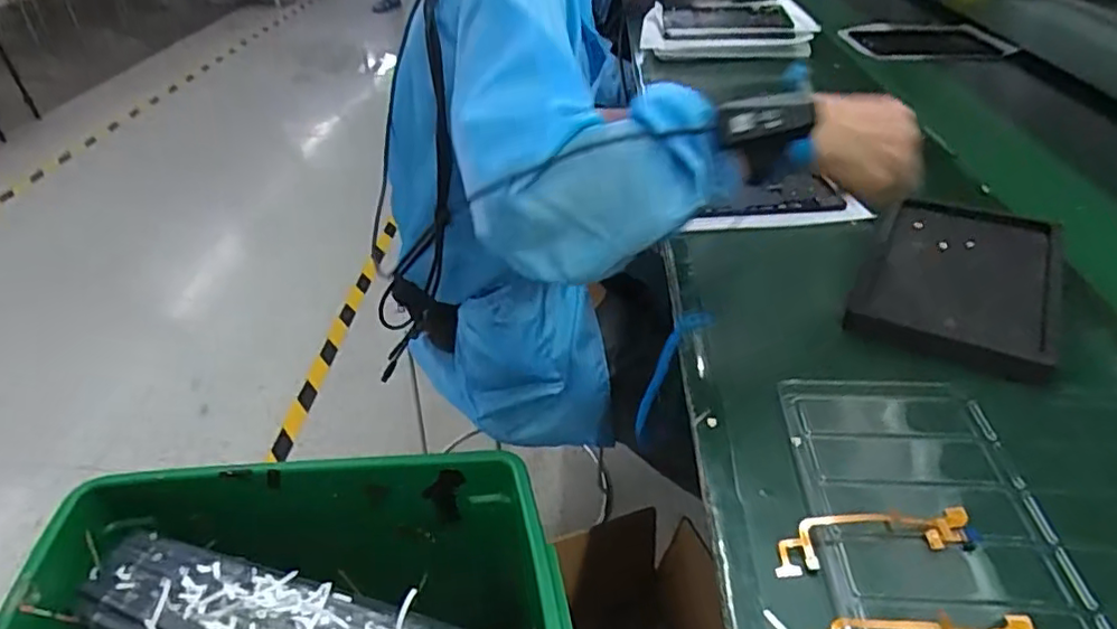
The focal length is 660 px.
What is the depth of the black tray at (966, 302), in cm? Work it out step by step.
Edge pixels: (860, 267), (1060, 307)
True span: about 19.8 cm
Apparent span = sqrt((1060 - 860)^2 + (307 - 267)^2) = 204 px
Depth = focal length * true span / apparent span = 660 * 19.8 / 204 = 64.1 cm
